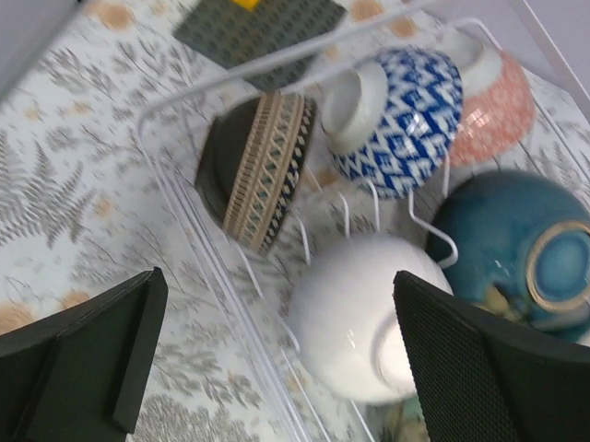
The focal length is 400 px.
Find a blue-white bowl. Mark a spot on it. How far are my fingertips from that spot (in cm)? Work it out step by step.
Where the fingertips would meet: pixel (277, 275), depth ≈ 14.9 cm
Blue-white bowl: pixel (394, 101), depth ≈ 25.5 cm
Ahead = object depth − fingertip depth = 25.5 − 14.9 = 10.6 cm
Right of the fingertips ≈ 7.4 cm
Down from the fingertips ≈ -9.9 cm
Straight-line distance = √(ahead² + right² + down²) = √(10.6² + 7.4² + (-9.9)²) = 16.3 cm
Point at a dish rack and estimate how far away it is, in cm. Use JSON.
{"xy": [260, 331], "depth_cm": 33.1}
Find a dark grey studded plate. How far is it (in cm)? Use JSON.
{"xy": [233, 34], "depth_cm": 38.4}
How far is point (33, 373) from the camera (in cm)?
7.1
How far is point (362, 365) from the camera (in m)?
0.230
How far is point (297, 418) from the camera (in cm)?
31.6
